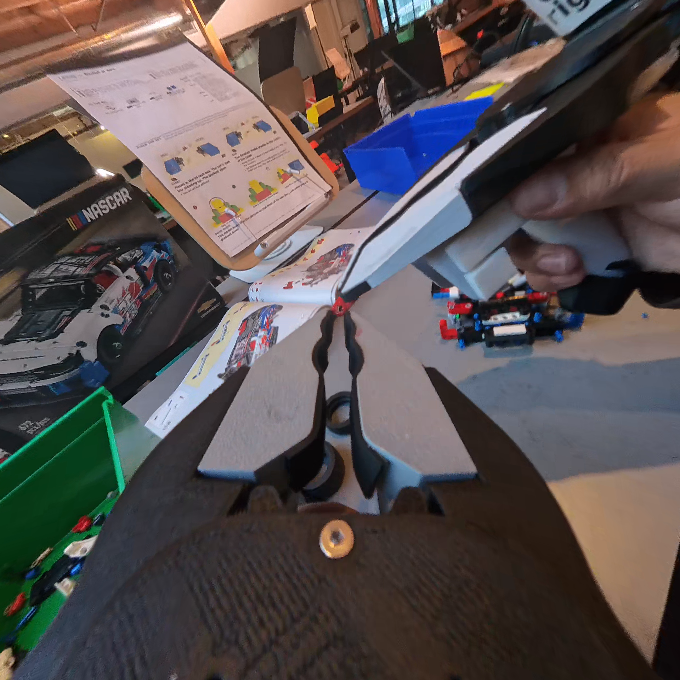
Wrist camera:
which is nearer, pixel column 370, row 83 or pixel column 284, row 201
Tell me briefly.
The nearer one is pixel column 284, row 201.
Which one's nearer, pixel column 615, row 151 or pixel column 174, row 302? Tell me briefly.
Pretty sure it's pixel column 615, row 151.
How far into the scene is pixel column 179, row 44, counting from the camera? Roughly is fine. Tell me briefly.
0.59 m or so.
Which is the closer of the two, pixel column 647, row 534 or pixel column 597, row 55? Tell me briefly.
It looks like pixel column 597, row 55 is nearer.
